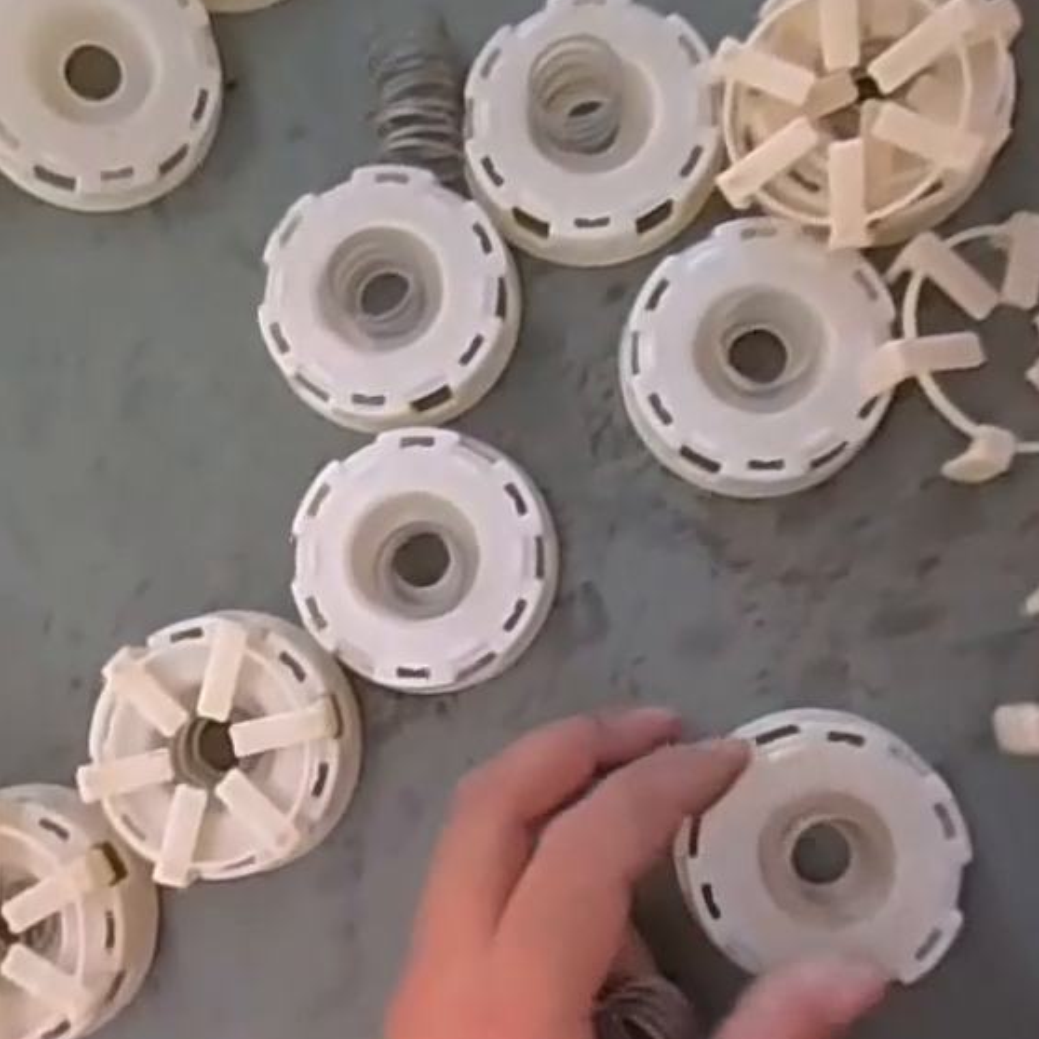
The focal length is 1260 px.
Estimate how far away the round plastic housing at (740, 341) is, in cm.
31.6
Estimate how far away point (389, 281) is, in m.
0.321
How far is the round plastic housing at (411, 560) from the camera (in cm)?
32.4
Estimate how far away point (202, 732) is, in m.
0.306
